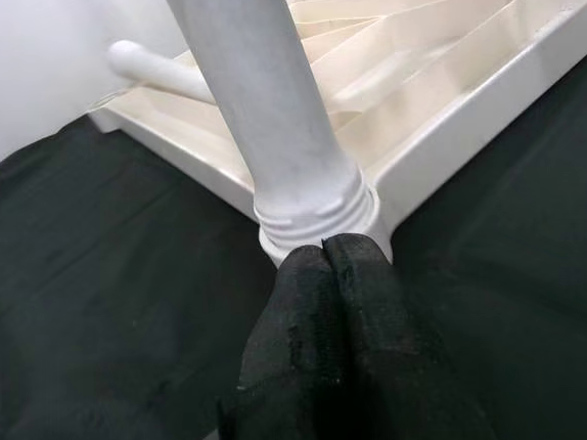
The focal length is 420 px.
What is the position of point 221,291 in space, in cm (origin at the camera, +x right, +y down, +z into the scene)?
(-3.6, 3.6, 20.8)

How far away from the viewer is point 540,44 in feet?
0.630

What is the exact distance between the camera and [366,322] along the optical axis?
0.213ft

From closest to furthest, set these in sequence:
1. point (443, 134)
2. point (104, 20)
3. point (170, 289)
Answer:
point (443, 134) < point (170, 289) < point (104, 20)

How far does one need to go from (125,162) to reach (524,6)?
1.108ft

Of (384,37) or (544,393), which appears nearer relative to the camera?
(544,393)

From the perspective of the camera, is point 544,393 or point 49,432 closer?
point 544,393

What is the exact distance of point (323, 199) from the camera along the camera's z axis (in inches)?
5.21

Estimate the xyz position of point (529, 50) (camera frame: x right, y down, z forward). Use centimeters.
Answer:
(11.0, -7.9, 18.9)

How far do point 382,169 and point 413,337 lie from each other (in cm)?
11.1

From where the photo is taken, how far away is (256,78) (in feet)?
0.376

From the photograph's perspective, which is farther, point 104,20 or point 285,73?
point 104,20

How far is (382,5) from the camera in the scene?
13.27 inches

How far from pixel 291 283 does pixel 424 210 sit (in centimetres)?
12.8

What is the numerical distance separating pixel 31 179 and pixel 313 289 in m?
0.495

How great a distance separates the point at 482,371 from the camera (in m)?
0.129

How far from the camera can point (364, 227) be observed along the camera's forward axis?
13.6 centimetres

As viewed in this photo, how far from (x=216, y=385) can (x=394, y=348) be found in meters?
0.125

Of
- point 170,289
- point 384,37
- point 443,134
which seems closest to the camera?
point 443,134

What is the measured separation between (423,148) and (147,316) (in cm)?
16.1

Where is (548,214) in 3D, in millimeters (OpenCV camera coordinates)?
(103, -2, 164)

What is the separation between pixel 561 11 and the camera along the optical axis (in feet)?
0.725

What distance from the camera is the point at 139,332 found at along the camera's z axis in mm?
213
